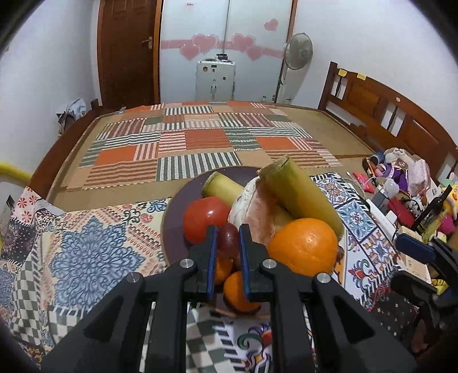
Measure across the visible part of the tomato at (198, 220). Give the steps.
True size ~ 4.7 cm
Opposite edges: (183, 232), (223, 201)
Size in pixels = sqrt((223 - 183)**2 + (232 - 201)**2) = 51 px
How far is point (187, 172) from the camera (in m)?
0.55
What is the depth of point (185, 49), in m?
1.40
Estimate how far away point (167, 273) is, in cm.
7.1
